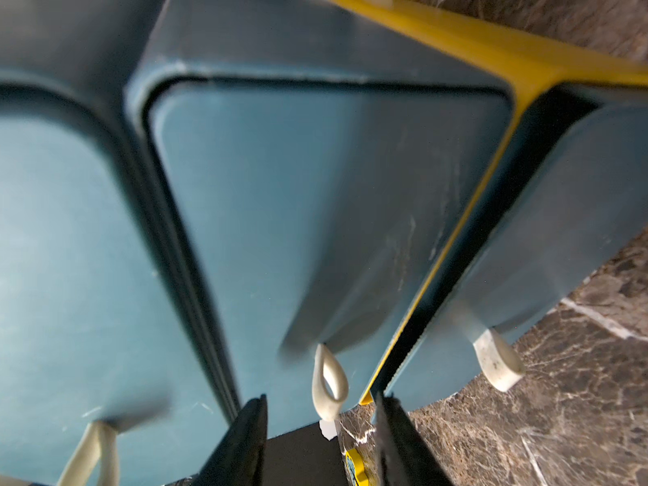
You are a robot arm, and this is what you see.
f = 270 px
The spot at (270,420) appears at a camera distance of 12 centimetres.
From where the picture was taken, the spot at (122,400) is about 8 centimetres away.
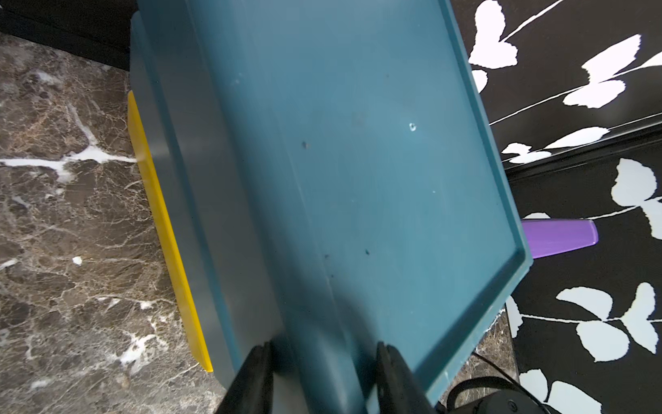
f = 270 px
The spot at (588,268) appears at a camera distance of 59 centimetres.
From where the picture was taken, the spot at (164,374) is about 24 centimetres away.
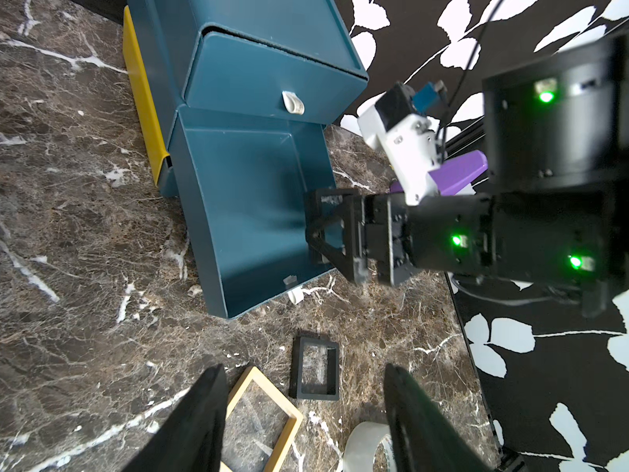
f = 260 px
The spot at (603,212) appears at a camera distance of 13 centimetres.
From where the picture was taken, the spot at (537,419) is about 59 centimetres away.
